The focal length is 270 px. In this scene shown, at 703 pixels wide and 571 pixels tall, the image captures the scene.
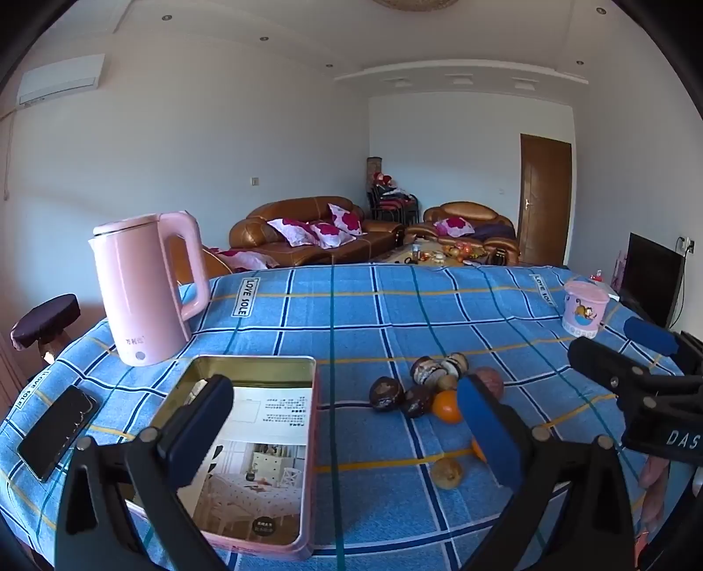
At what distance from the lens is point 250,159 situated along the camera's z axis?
2442mm

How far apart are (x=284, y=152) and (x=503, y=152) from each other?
3242mm

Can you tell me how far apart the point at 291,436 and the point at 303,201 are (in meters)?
3.06

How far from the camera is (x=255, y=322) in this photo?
0.42 meters

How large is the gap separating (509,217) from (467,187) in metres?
0.81

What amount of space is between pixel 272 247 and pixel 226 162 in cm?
104.2

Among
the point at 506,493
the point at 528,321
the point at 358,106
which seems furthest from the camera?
the point at 358,106

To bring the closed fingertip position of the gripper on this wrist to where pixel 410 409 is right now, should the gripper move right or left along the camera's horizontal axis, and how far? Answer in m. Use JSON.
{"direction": "right", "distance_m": 0.066}

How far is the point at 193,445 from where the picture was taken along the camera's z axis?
70mm

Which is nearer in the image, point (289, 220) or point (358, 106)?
point (289, 220)

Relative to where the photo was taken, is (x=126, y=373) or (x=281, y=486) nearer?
(x=281, y=486)

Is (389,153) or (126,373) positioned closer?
(126,373)

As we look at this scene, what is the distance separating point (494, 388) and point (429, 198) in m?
4.36

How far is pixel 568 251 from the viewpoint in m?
3.10

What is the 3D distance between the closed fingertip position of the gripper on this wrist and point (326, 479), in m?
0.13

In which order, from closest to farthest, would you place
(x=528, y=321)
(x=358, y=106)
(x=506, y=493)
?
(x=506, y=493) → (x=528, y=321) → (x=358, y=106)

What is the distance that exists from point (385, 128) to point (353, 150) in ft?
2.71

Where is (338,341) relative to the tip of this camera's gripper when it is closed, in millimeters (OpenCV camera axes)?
(-8, 26, 257)

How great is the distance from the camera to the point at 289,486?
18.2 centimetres

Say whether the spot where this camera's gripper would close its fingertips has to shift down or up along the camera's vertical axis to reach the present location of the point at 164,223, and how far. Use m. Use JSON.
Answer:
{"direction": "up", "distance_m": 0.145}

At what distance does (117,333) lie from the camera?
29.7 cm

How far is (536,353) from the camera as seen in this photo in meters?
0.33

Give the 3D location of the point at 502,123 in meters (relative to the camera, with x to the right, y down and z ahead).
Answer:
(2.479, -2.763, 2.966)

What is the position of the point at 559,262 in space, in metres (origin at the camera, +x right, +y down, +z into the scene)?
(3.469, -0.610, 3.246)

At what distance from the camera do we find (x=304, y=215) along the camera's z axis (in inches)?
113.03

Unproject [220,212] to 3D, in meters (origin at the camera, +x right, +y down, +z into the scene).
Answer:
(-1.207, -0.858, 2.333)

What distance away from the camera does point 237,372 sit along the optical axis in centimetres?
29.3
